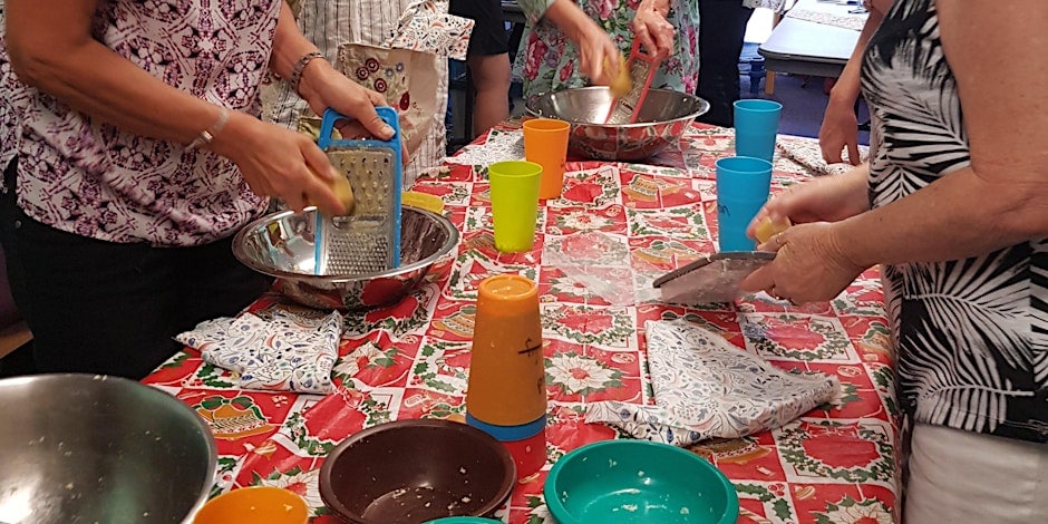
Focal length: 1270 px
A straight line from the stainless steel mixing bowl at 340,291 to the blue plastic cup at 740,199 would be 1.7 ft long.
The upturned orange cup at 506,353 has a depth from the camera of 3.9 ft.
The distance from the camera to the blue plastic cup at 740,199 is 5.2 ft.
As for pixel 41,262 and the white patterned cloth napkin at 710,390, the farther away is pixel 41,262.
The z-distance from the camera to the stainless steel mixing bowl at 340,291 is 4.7 ft.
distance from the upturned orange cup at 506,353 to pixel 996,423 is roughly 1.5 ft
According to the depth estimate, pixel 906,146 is 3.9 ft from the camera.
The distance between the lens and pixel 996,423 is 3.9 ft.
